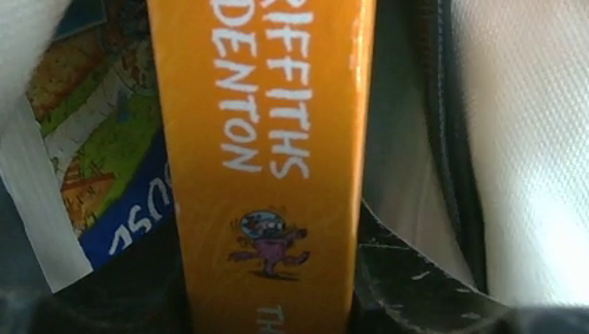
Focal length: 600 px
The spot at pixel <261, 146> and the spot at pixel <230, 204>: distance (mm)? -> 10 millimetres
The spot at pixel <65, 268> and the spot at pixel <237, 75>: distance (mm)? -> 146 millimetres
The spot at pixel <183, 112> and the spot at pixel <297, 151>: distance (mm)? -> 13 millimetres
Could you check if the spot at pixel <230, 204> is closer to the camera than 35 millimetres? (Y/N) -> N
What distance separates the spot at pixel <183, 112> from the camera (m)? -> 0.064 metres
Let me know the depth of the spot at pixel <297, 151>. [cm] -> 6.7 centimetres
